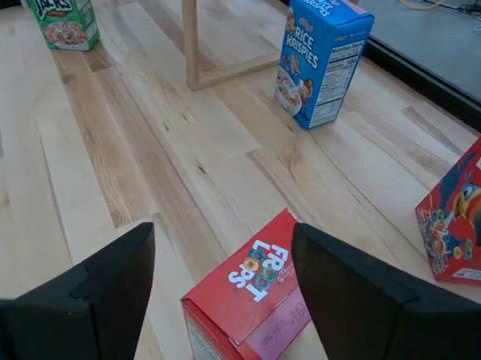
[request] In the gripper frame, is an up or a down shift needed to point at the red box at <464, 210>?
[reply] down
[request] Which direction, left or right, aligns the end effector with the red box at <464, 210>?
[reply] right
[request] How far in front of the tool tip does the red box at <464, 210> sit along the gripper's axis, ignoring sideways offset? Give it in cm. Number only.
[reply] 11.8
